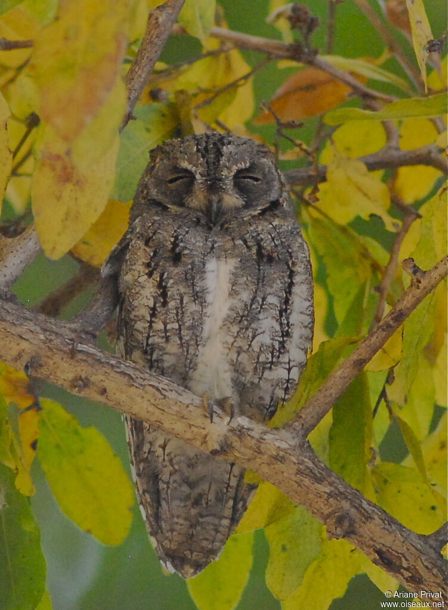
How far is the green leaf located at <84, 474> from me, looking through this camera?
approx. 47cm
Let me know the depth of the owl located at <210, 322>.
approx. 49cm
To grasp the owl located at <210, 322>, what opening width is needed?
approx. 8cm
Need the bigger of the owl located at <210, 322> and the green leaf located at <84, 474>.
the owl
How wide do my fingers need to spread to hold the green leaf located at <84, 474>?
approx. 3cm
